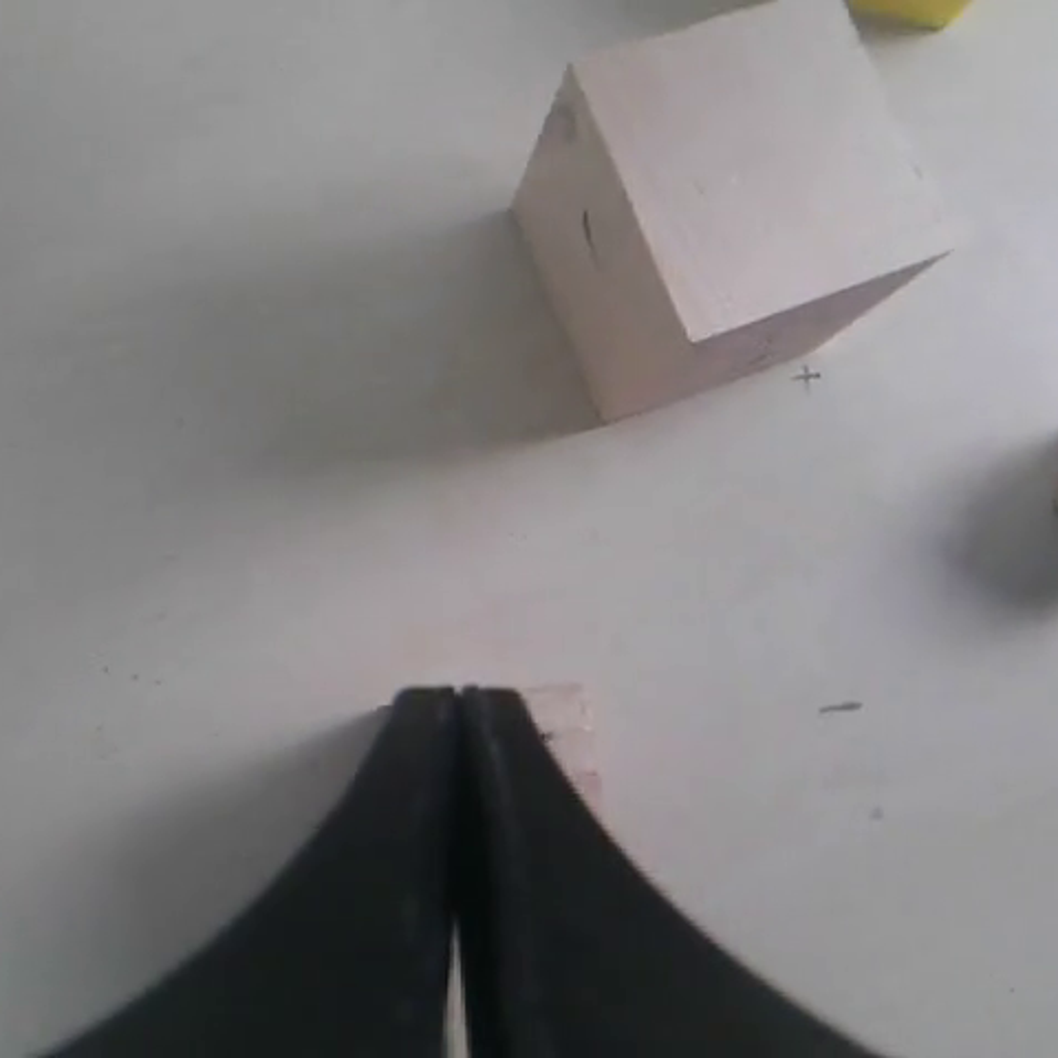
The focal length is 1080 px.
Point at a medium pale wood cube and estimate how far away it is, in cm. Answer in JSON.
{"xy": [721, 199], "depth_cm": 27.3}
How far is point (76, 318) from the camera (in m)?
0.32
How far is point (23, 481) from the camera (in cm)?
31.1
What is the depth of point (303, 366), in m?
0.33
